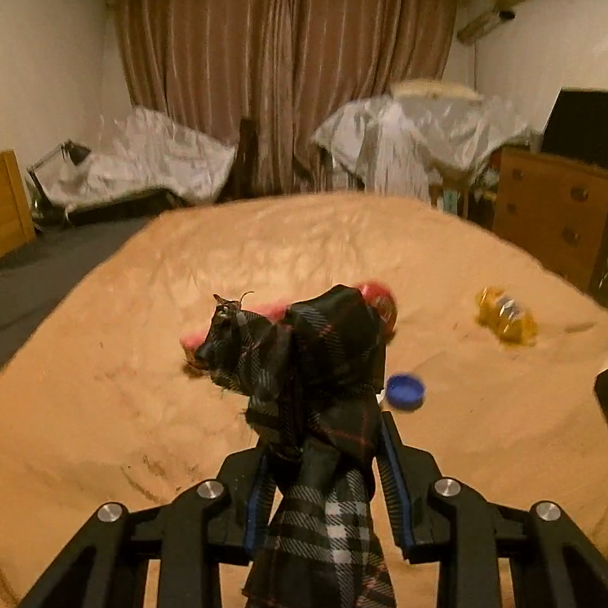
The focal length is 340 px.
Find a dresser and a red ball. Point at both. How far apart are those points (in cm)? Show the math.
Dresser: at (571, 213), depth ≈ 107.1 cm
Red ball: at (383, 299), depth ≈ 39.0 cm
Difference in the image plane ≈ 105.1 cm
Depth difference = 107.1 - 39.0 = 68.1 cm
Straight-line distance = √(difference in the image plane² + depth difference²) = √(105.1² + 68.1²) = 125.2 cm
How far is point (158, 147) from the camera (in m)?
1.685
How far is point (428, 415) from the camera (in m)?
0.313
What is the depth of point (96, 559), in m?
0.046
